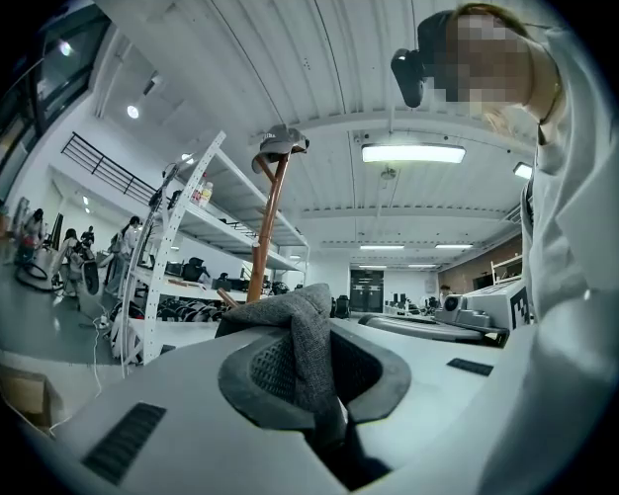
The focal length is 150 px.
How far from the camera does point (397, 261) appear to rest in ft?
17.287

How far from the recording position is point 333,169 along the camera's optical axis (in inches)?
82.81

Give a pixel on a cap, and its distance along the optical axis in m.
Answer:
[280, 143], 0.409 m

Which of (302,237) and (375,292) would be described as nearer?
(302,237)

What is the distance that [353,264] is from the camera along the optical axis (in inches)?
221.56

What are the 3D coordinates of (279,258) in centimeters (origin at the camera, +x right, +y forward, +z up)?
(-31.9, 156.0, -11.5)

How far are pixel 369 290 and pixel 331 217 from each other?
13.659 ft

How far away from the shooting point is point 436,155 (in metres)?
1.169

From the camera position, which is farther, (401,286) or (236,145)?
(401,286)

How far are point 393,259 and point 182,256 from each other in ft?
26.485

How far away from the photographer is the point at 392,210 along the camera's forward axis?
109.88 inches

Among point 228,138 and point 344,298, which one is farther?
point 344,298

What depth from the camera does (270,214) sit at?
1.316 feet

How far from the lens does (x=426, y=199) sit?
7.728 ft

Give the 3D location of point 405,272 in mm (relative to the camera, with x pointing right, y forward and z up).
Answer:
(4003, 5564, -1028)

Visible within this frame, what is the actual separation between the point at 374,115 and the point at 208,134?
2.102m

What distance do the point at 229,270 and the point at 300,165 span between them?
3581 mm

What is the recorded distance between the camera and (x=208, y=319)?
130.7 centimetres

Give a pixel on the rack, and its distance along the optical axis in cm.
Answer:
(268,228), 39.1 cm

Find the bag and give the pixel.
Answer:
(307, 351)
